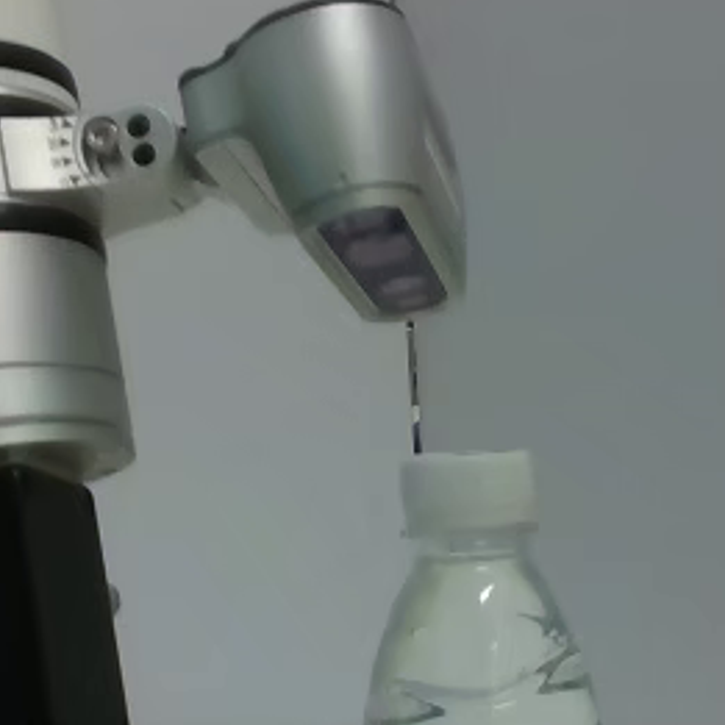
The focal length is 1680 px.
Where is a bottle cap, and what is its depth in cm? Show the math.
Position in the image: (456, 493)
Endpoints: (404, 495), (534, 491)
Apparent size = √((534 − 404)² + (495 − 491)²) = 130 px
Real size ≈ 3.1 cm
Depth = focal length × real size / apparent size = 1680 × 3.1 / 130 = 40.1 cm
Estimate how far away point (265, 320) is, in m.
0.93
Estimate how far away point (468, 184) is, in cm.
91.8
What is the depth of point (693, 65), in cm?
76.7
